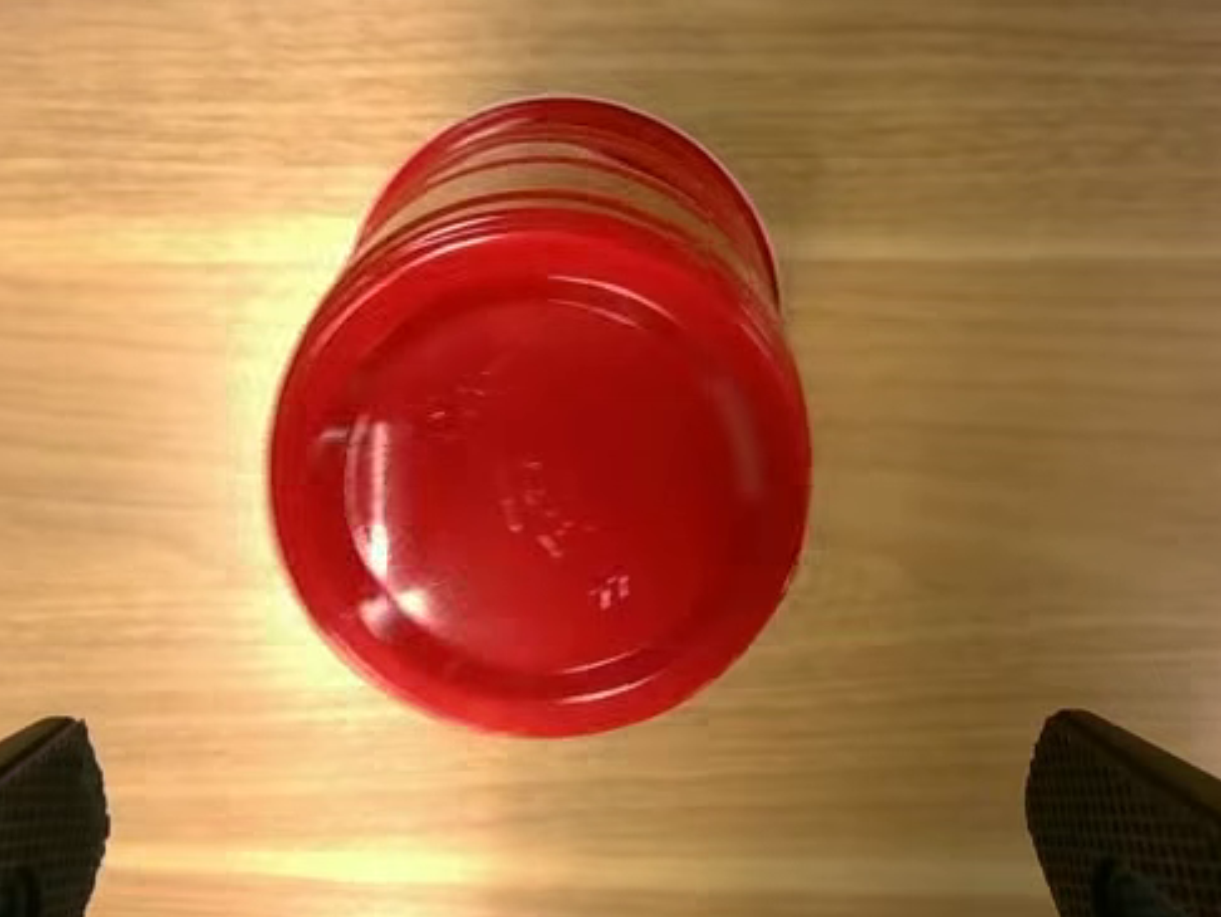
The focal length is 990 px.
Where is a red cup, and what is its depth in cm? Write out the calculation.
Pixel: (538, 450)
Endpoints: (277, 417), (805, 417)
Apparent span = 805 - 277 = 528 px
Physical span ~ 5.9 cm
Depth = focal length * physical span / apparent span = 990 * 5.9 / 528 = 11.1 cm
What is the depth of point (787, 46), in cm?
19.9
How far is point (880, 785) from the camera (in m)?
0.25
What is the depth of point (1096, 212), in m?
0.21
